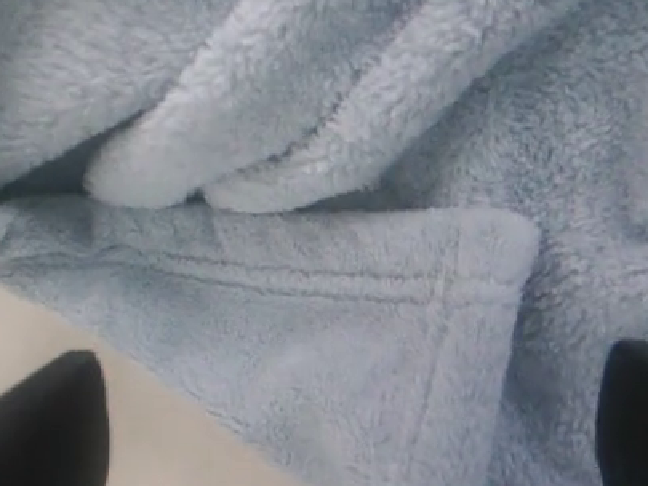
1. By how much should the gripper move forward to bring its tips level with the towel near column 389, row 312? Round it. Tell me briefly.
It's 8 centimeters.
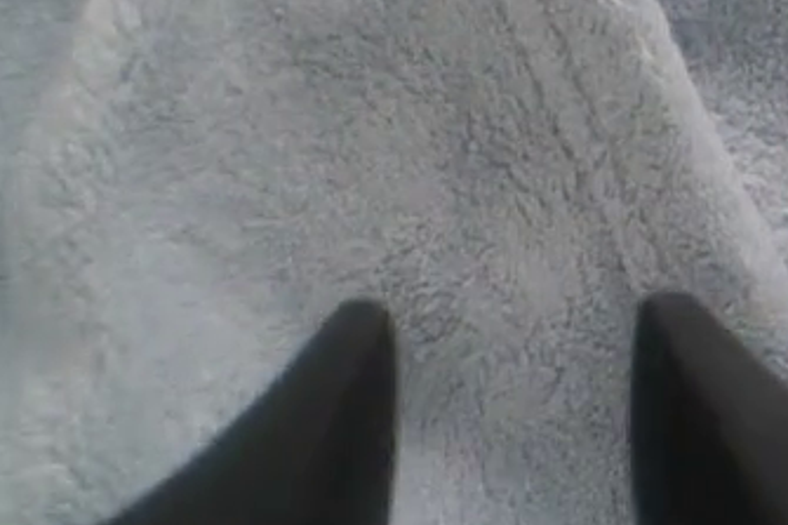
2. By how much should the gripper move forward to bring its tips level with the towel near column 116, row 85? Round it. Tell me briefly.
It's 9 centimeters.
